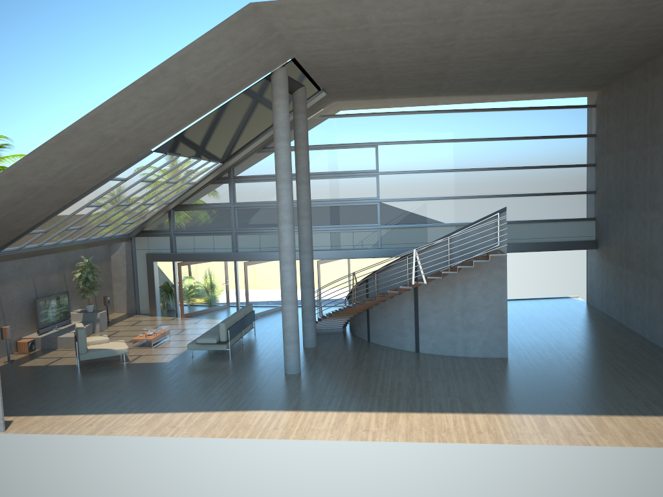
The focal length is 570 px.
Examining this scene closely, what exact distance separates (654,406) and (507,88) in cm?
1043

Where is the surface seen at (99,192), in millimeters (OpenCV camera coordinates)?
(-5620, -1356, 13901)

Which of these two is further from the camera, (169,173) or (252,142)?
(252,142)

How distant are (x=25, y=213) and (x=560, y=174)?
51.7ft

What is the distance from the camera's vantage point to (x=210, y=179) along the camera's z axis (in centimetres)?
1893

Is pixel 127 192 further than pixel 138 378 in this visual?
Yes

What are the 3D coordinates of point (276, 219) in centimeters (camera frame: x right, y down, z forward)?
(-187, -100, 1945)

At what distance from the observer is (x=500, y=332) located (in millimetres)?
13799

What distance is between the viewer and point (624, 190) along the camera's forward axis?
16468 millimetres

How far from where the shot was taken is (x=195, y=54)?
970 centimetres

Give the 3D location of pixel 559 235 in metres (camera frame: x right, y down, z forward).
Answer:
(7.60, -0.42, 19.18)

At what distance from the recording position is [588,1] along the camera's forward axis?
962 cm

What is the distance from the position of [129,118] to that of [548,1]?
7686 mm

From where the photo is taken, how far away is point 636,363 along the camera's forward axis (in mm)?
13042

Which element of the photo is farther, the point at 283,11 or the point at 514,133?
the point at 514,133

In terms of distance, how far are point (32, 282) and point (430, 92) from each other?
13238mm

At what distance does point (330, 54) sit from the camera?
41.1 ft

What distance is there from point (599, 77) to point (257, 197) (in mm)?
11090

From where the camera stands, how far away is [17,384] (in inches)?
521

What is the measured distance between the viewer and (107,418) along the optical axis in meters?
10.9

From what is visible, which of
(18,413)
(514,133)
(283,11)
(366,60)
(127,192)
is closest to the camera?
(283,11)

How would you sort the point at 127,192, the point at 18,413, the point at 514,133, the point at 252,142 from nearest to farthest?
1. the point at 18,413
2. the point at 127,192
3. the point at 252,142
4. the point at 514,133

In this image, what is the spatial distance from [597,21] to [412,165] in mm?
8553
